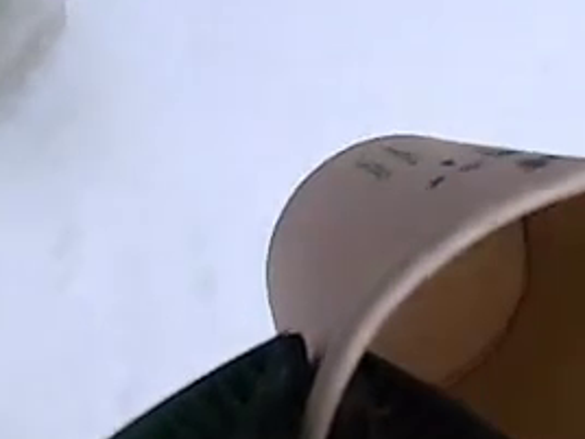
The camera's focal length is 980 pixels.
farther from camera: the surface at (x=551, y=354) than the surface at (x=75, y=178)? Reply YES or NO. Answer: NO.
which is nearer, the surface at (x=66, y=53) or the surface at (x=496, y=116)
Answer in a sentence. Answer: Comparing the surface at (x=66, y=53) and the surface at (x=496, y=116), the smaller distance from the camera belongs to the surface at (x=66, y=53).
Please report the distance between the lens and the surface at (x=70, y=219). Answer in a sentence. Answer: The surface at (x=70, y=219) sits 0.310 m from the camera.
